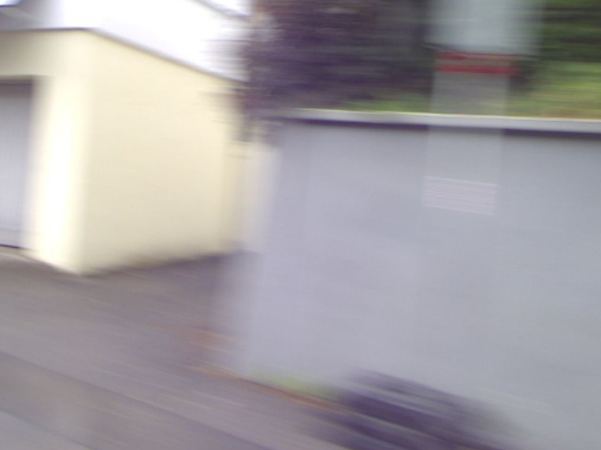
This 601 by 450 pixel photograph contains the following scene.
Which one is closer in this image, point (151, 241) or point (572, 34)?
point (572, 34)

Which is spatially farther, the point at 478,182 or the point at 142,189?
the point at 142,189

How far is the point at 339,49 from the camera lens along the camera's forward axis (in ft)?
17.3

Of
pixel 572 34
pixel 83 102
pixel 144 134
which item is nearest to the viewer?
pixel 572 34

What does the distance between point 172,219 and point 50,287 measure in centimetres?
290

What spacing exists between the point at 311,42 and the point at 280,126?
0.63 m

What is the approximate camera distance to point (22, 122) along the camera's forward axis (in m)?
9.25

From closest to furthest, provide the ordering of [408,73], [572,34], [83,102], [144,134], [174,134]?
[572,34] < [408,73] < [83,102] < [144,134] < [174,134]

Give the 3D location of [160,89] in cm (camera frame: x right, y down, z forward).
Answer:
(-184, -171, 995)

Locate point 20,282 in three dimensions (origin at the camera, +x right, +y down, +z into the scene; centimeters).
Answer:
(-286, 56, 772)

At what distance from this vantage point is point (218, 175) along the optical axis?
11.6 metres

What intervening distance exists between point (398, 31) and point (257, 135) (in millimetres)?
1343

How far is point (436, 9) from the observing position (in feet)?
18.9

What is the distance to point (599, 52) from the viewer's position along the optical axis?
5056 millimetres

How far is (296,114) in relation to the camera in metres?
5.12

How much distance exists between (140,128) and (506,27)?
6.30m

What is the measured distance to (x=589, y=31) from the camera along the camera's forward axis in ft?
16.3

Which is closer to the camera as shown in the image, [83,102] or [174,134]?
[83,102]

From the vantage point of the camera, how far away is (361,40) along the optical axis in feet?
17.6

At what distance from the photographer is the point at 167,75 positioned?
10047mm

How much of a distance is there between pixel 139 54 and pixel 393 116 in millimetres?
5480

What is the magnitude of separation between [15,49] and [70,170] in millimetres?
1641

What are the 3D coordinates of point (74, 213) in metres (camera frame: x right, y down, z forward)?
(-2.55, -0.12, 8.55)
